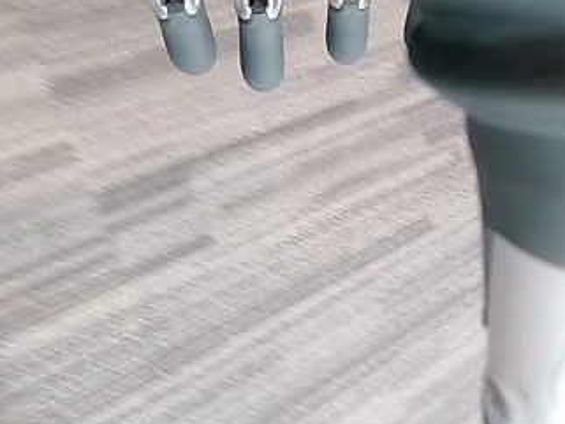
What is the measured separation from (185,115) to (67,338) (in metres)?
0.25

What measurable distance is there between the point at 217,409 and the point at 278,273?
154 millimetres

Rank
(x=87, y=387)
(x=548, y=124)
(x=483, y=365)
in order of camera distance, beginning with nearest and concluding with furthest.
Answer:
(x=548, y=124), (x=87, y=387), (x=483, y=365)

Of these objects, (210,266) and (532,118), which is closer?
(532,118)

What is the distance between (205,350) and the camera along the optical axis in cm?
58.8

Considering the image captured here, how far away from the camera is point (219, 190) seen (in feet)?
1.94

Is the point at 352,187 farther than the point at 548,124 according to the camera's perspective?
Yes

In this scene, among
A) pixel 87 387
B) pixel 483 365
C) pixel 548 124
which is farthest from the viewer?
pixel 483 365

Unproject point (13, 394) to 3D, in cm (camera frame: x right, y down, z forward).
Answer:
(-24.6, 16.5, 51.9)

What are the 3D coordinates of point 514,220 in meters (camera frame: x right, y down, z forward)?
(0.027, 0.001, 0.061)

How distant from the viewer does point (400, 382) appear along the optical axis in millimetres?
685

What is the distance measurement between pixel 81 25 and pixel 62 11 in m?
0.02

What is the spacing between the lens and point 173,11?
148 millimetres

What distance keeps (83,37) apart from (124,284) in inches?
10.06

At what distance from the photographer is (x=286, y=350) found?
0.62 meters

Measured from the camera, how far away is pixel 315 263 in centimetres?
64.0

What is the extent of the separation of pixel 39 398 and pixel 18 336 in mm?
61

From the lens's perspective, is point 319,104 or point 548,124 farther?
point 319,104

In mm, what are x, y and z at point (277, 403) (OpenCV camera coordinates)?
(-5, 210, 620)

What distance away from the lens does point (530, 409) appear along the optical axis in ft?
0.23

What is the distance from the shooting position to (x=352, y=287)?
0.66m

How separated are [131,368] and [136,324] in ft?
0.14

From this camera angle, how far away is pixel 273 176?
619 millimetres
